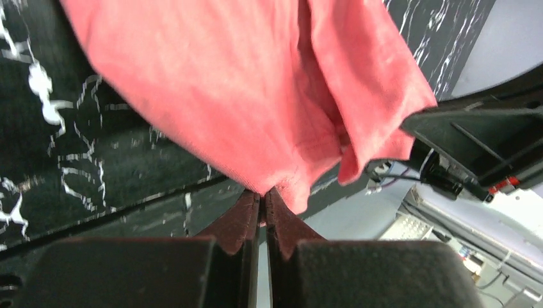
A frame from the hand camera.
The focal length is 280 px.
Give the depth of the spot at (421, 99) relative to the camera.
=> 21.1 centimeters
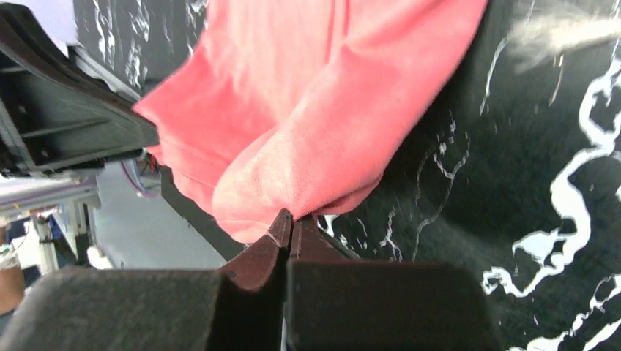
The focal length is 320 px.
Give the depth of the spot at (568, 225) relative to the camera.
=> 15.2 centimeters
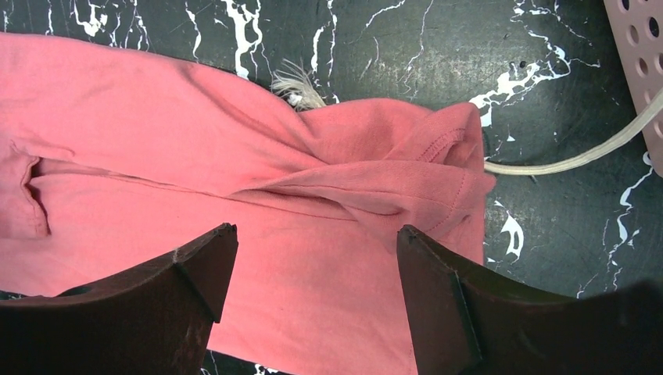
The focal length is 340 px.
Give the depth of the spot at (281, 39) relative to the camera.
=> 21.7 centimeters
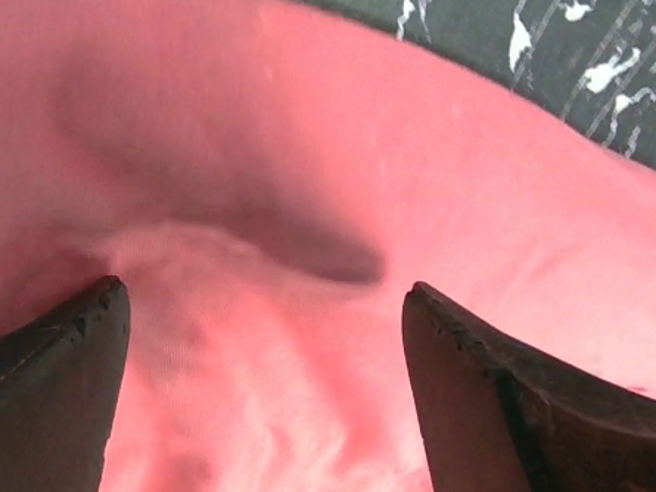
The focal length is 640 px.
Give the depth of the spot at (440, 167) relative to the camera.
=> 18.5 centimeters
